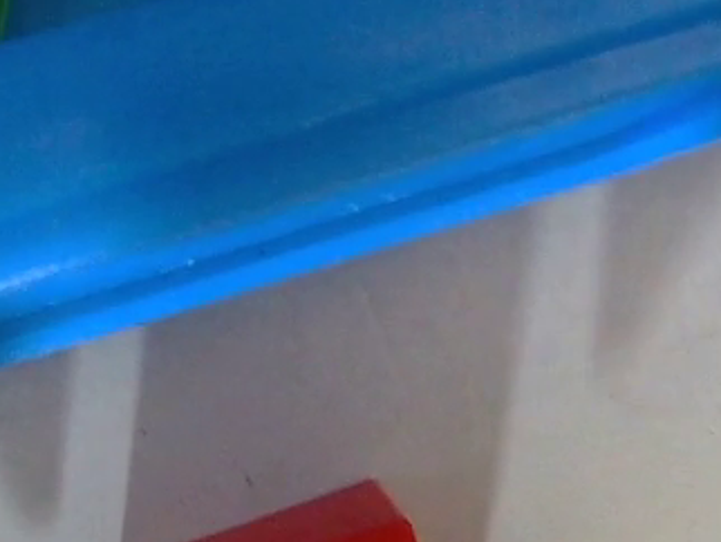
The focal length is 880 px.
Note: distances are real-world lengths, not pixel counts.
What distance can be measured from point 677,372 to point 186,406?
5.8 cm

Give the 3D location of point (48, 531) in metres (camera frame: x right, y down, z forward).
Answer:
(-0.035, 0.029, 0.095)

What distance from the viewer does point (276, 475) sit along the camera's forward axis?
9.9 cm

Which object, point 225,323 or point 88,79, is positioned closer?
point 88,79

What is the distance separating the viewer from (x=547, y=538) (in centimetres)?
10.4

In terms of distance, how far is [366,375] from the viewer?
0.331 feet

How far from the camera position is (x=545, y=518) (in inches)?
4.08

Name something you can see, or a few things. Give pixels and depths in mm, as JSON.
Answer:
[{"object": "containers", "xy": [242, 153], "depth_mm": 46}]

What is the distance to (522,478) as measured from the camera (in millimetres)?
103

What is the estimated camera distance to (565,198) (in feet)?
0.345

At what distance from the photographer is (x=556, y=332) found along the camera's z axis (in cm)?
10.5

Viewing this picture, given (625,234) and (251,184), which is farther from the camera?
(625,234)

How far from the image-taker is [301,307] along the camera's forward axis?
0.100 m

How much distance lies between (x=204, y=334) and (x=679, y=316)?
56 mm

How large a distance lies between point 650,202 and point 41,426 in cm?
7.5

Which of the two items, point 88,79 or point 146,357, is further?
point 146,357

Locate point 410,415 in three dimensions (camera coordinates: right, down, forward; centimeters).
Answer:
(0.6, 1.7, 10.2)
